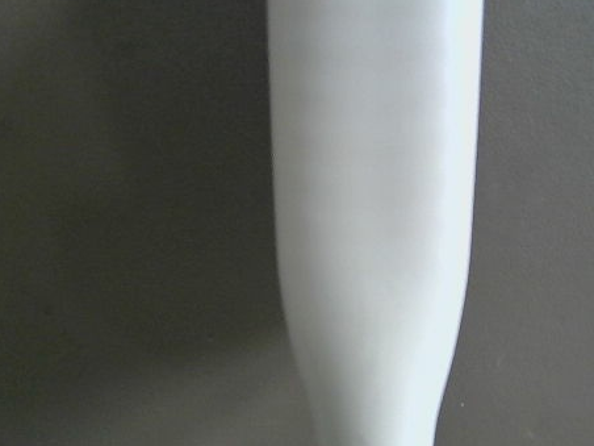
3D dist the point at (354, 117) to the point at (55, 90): 0.115m
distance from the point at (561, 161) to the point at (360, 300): 0.107m
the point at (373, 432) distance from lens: 0.106m
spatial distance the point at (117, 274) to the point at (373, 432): 0.117m
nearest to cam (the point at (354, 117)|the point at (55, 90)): The point at (354, 117)
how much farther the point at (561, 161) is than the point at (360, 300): 0.076m
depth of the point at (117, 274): 0.196m
